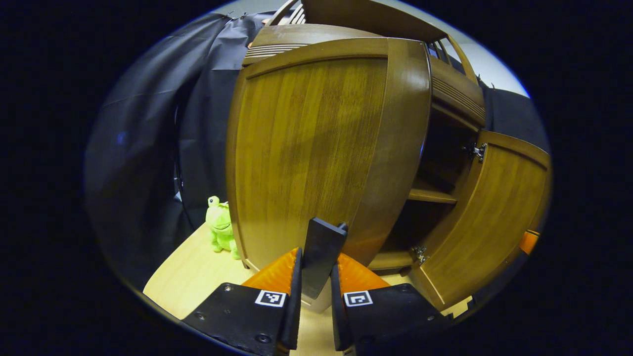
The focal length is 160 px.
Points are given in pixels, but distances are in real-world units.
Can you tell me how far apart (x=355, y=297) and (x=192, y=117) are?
2.319ft

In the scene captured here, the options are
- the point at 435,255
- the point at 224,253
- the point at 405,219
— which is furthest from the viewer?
the point at 405,219

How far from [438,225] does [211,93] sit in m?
0.953

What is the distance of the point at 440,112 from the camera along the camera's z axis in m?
0.211

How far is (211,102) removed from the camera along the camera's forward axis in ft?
1.495

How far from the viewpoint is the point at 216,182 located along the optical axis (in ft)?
1.864

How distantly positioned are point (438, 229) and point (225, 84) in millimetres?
952

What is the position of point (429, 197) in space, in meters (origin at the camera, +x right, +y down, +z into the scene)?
(0.242, 0.044, 0.275)

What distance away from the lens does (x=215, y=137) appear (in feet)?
1.689

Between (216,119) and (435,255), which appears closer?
(435,255)

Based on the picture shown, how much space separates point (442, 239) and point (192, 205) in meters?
0.910

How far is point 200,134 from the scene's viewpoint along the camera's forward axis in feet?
1.551

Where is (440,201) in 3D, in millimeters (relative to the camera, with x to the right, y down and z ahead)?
(285, 60, 281)

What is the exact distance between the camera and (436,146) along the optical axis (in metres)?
0.388

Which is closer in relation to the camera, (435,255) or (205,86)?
(435,255)

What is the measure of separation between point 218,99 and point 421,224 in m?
0.915

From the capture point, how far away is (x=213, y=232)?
394mm

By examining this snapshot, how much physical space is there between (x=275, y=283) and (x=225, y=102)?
0.677 m

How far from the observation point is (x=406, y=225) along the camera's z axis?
51.6cm

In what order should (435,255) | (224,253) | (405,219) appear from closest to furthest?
(435,255) < (224,253) < (405,219)

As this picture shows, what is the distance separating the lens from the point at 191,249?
375 mm

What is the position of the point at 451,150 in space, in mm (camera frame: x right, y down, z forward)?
(385, -92, 323)
